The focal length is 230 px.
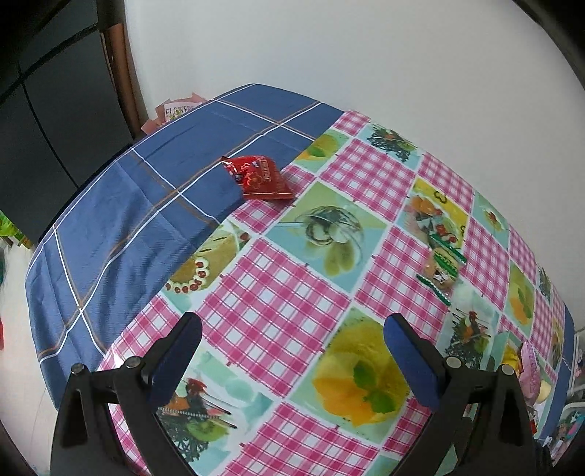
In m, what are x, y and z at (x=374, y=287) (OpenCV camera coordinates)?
(0.095, 0.041, 0.240)

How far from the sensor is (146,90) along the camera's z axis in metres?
0.734

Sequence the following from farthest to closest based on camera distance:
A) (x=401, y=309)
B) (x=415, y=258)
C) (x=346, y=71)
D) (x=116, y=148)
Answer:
(x=116, y=148), (x=346, y=71), (x=415, y=258), (x=401, y=309)

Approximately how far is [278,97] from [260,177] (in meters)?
0.324

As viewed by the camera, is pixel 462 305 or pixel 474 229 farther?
pixel 474 229

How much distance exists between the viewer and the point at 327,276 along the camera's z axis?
9.45 inches

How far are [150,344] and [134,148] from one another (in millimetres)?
364

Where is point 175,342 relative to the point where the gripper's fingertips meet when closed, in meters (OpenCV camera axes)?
(-0.047, 0.002, -0.054)

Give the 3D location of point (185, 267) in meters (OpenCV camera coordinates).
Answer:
(-0.119, 0.017, 0.232)

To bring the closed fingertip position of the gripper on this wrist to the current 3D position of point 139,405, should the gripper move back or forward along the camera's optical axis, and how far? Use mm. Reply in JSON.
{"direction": "back", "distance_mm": 88}

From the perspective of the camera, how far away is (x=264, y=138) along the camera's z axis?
1.144 ft

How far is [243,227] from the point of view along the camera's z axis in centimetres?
25.9

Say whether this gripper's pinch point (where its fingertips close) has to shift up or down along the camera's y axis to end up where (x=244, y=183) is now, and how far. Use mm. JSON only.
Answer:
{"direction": "up", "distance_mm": 112}

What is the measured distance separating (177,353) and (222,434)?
0.151 metres

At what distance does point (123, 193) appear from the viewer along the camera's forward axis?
0.893ft

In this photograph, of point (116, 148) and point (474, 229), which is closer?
point (474, 229)

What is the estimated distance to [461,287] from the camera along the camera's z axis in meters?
0.247

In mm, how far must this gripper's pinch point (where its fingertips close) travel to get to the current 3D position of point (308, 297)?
100

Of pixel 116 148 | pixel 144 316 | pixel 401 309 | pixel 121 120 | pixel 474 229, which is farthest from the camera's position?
pixel 116 148

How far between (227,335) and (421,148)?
1.475 feet

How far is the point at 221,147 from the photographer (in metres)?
0.332

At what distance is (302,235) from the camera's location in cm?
26.4

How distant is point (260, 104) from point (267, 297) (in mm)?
412

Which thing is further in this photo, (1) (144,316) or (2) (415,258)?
(2) (415,258)

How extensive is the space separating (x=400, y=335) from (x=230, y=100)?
21.40 inches

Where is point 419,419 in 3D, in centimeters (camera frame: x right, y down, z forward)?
(14.4, 18.9, 16.9)

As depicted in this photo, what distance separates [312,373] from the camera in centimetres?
19.4
